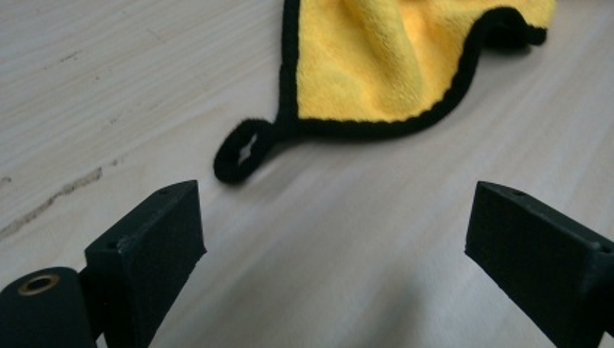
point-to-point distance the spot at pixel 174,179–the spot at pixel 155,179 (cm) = 0.8
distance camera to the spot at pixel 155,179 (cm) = 13.7
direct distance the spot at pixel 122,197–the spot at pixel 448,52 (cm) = 17.4
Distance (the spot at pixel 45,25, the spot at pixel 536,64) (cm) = 29.5
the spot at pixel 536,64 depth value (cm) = 18.3
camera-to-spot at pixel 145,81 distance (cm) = 16.6
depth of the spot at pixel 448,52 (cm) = 16.7
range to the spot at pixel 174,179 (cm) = 13.7
